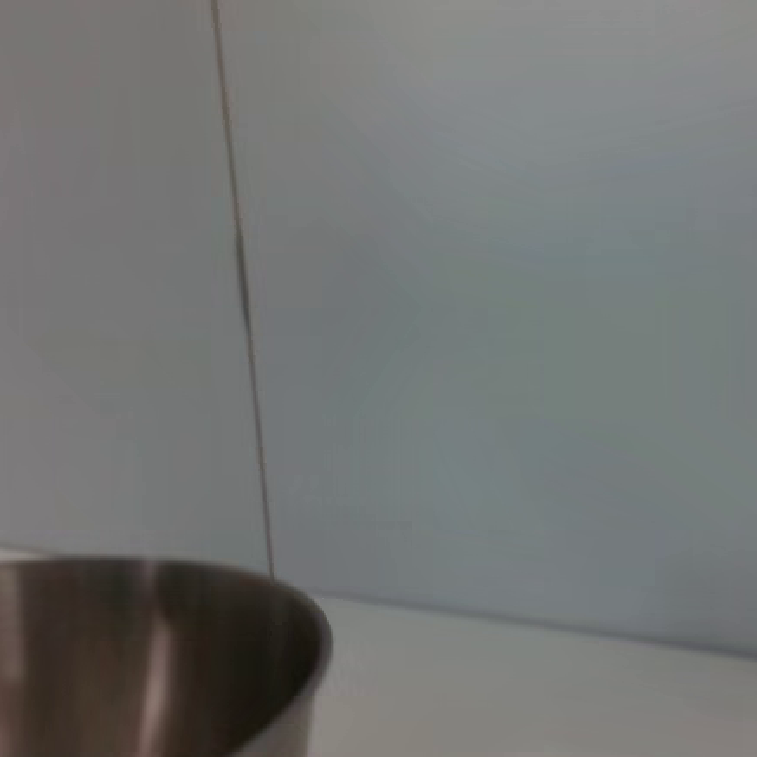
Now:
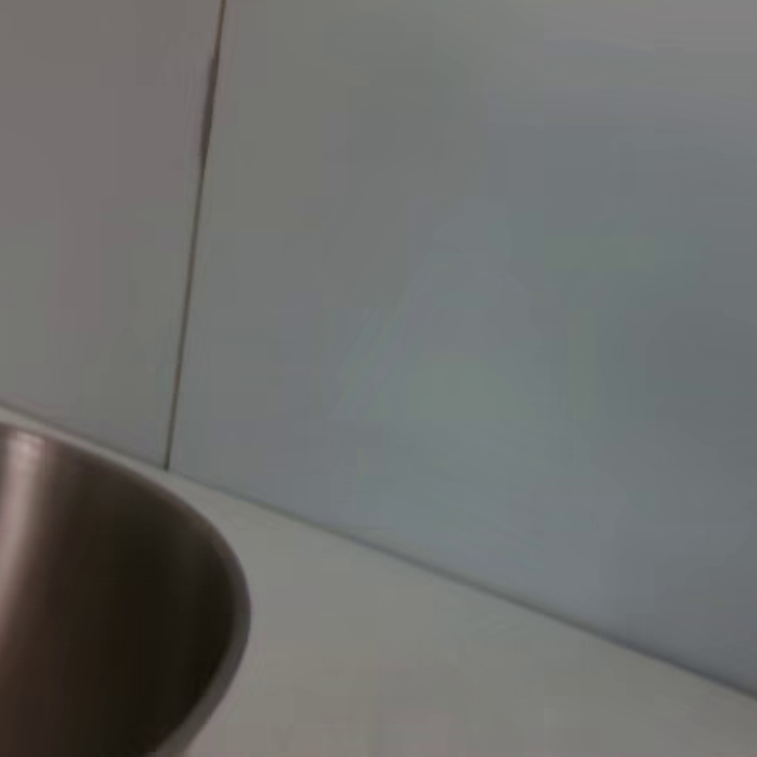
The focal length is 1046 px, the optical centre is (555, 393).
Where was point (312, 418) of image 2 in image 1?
[381, 513]
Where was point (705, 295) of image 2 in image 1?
[667, 333]
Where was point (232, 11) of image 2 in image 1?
[245, 199]
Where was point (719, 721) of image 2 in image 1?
out of view
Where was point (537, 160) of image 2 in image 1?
[509, 258]
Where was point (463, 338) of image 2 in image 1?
[485, 416]
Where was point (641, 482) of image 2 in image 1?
[657, 500]
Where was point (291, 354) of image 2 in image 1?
[352, 463]
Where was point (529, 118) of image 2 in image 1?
[494, 227]
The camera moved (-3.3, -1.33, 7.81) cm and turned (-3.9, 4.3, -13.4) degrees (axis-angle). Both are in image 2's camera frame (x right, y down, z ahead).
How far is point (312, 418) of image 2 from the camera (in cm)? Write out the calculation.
Same point in image 1: (381, 513)
Lens distortion: small
Without the rotation = (381, 513) rotated by (3.9, -4.3, 13.4) degrees = (286, 390)
Parallax in y = 390 - 418 = -28 px
Pixels from centre = 390 - 393 = -3 px
Depth = (focal length × move down - pixels from centre × move ahead) / parallax = (1046 × (-1.33) - (-3) × 7.81) / (-28) = (-1391.18 - (-23.43)) / (-28) = -1367.75 / (-28) = 48.8 cm
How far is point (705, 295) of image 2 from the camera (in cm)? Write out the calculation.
Same point in image 1: (667, 333)
Lens distortion: small
Without the rotation = (667, 333) rotated by (3.9, -4.3, 13.4) degrees = (608, 281)
Parallax in x = 608 - 705 = -97 px
Pixels from centre = 608 - 555 = 53 px
Depth = (focal length × move right - pixels from centre × move ahead) / parallax = (1046 × (-3.3) - 53 × 7.81) / (-97) = (-3451.8 - 413.93) / (-97) = -3865.73 / (-97) = 39.9 cm
